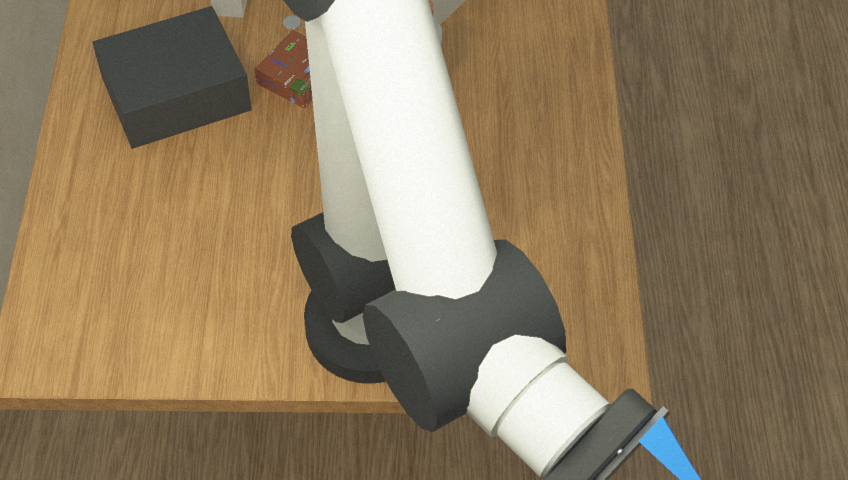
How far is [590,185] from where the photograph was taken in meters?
1.53

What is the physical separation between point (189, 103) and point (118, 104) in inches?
3.23

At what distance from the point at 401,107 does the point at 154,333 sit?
1.908ft

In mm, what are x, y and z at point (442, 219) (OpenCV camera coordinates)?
(13, -15, 936)

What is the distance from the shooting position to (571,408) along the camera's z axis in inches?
36.15

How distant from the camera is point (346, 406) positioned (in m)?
1.37

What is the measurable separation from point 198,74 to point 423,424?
2.297 feet

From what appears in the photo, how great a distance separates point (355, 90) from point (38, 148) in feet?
2.40

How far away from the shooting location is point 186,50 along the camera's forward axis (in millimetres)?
1549

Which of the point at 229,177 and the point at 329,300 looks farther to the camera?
the point at 229,177

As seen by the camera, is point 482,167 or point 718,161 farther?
point 718,161

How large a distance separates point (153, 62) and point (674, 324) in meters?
1.16

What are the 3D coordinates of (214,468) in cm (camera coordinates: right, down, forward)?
(-34.7, 37.9, 214.2)

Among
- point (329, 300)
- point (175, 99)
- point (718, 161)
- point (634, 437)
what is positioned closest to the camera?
point (634, 437)

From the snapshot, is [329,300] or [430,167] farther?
[329,300]

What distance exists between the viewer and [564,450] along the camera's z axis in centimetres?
91.6

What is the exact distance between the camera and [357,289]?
1.23m

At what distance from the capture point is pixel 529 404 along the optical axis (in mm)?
923

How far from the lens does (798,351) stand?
7.528ft

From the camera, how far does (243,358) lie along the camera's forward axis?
138.5 centimetres

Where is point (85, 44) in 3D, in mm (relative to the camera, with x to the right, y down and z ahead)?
(-429, -248, 1640)

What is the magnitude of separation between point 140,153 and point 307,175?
203 mm

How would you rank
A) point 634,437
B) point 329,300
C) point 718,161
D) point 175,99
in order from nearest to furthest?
1. point 634,437
2. point 329,300
3. point 175,99
4. point 718,161
